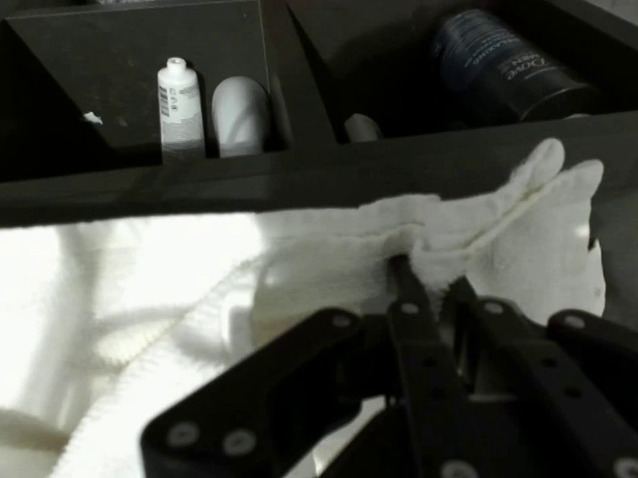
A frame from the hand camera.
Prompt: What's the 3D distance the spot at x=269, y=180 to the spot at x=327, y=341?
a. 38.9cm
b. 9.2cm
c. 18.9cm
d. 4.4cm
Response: b

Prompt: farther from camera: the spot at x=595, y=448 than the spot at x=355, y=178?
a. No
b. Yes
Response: a

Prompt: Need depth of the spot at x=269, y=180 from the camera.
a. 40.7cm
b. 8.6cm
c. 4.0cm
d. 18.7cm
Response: d

